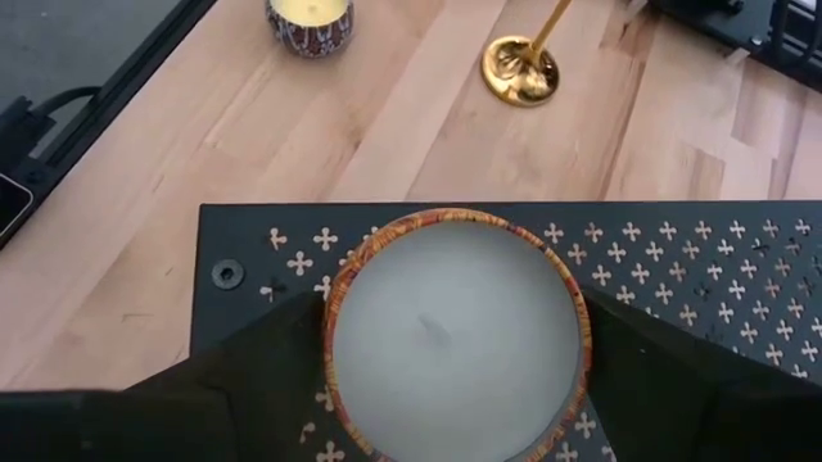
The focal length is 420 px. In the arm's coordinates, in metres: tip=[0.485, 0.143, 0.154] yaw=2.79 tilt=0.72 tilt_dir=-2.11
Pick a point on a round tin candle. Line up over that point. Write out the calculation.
Round tin candle: at (452, 326)
Going straight down, the gripper lands at: (447, 305)
Error right in the picture: about -0.003 m
Error up in the picture: about -0.007 m
Picture right, in the arm's axes = (cos(yaw), sin(yaw)) = (cos(2.79), sin(2.79)) = (-0.939, 0.344)
Picture up, in the arm's axes = (-sin(yaw), cos(yaw)) = (-0.344, -0.939)
Move = error right * picture right + error up * picture up = -0.003 * (-0.939, 0.344) + (-0.007) * (-0.344, -0.939) = (0.005, 0.006) m
New position = tip + move = (0.485, 0.143) + (0.005, 0.006) = (0.490, 0.149) m
Length of the move = sqrt(0.005^2 + 0.006^2) = 0.008 m
Lined up already (within 0.02 m)? 0.008 < 0.02, so yes
